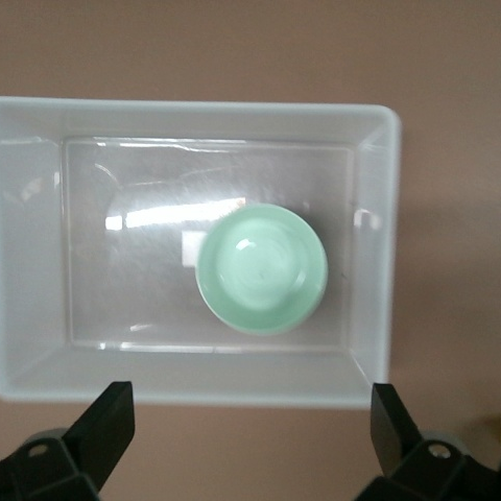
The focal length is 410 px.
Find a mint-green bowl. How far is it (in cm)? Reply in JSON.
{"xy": [261, 268], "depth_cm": 41.6}
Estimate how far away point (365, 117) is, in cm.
31.8
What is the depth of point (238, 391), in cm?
34.2
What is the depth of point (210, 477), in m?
0.437
